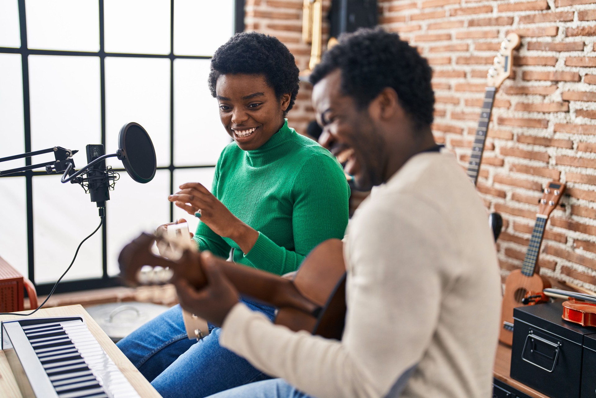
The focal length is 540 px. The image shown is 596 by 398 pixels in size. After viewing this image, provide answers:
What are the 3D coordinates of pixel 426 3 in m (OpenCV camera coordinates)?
(0.73, -1.11, 3.06)

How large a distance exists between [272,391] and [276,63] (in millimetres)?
987

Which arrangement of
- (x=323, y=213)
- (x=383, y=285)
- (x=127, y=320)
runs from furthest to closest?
(x=127, y=320), (x=323, y=213), (x=383, y=285)

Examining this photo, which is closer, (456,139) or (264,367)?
(264,367)

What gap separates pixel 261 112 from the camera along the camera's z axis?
5.41 ft

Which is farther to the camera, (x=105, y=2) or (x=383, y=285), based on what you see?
(x=105, y=2)

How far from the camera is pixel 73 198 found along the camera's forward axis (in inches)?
113

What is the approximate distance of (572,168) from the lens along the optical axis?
2.33 m

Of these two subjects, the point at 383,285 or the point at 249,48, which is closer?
the point at 383,285

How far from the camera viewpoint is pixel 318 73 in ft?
3.08

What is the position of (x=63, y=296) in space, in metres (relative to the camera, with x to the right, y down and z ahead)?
(-1.25, 0.51, 2.85)

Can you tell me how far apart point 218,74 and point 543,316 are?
1447 millimetres

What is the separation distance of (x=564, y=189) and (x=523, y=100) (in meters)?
0.47

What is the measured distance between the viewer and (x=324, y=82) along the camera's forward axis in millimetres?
918

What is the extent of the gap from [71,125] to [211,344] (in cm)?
186

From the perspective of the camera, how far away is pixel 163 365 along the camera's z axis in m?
1.61

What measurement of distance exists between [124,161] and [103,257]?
1.78 m

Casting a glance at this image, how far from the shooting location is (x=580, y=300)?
2.01 metres

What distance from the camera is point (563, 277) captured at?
2408 mm

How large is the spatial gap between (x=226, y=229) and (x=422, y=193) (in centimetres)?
74

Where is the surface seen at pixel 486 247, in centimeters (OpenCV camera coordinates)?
(30, 8, 85)

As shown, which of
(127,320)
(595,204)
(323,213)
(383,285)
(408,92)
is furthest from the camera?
(127,320)

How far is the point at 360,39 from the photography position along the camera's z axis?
91 centimetres
